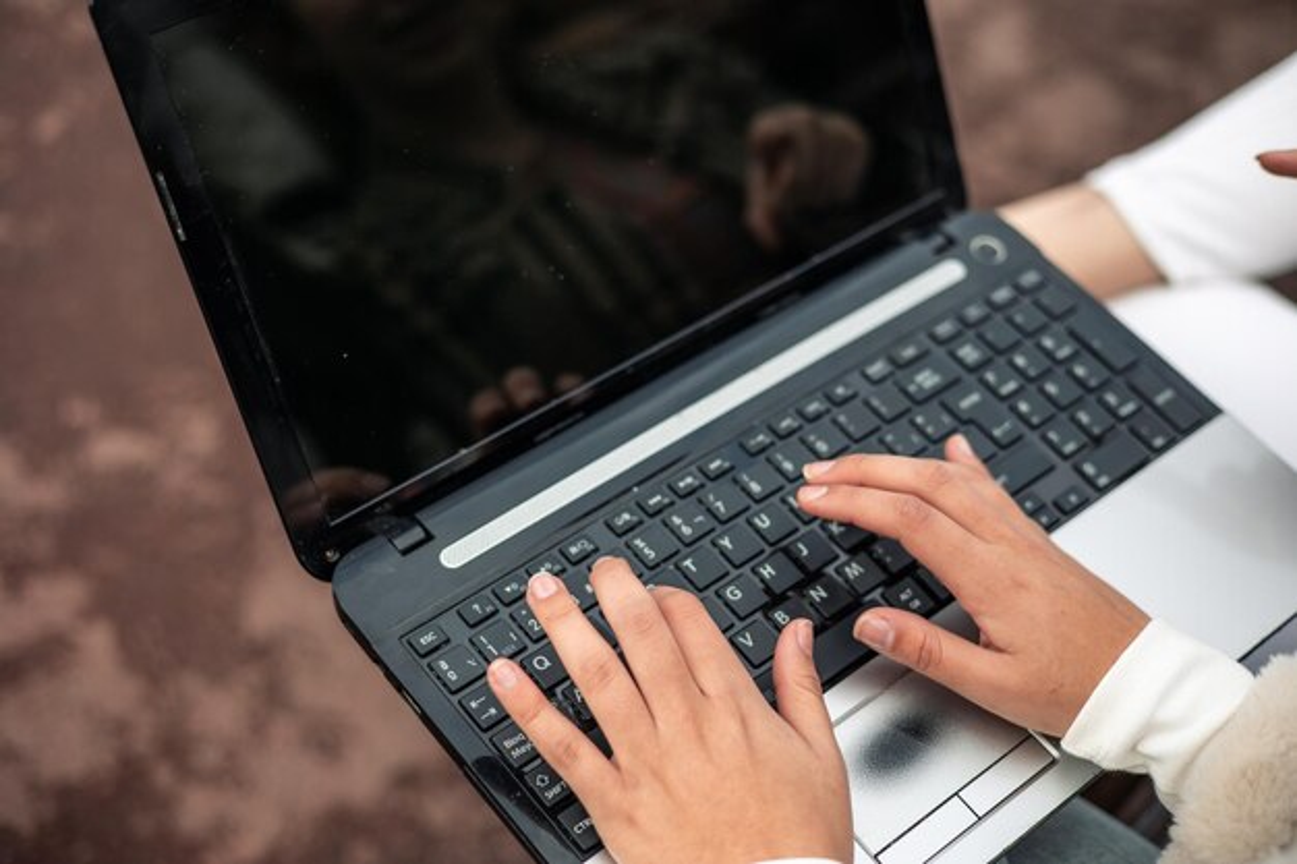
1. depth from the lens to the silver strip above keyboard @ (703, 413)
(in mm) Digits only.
863
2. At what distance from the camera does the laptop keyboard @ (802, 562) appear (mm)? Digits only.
821
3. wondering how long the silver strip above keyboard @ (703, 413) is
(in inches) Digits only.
10.5
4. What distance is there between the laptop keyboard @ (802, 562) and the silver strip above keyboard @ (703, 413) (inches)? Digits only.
3.4
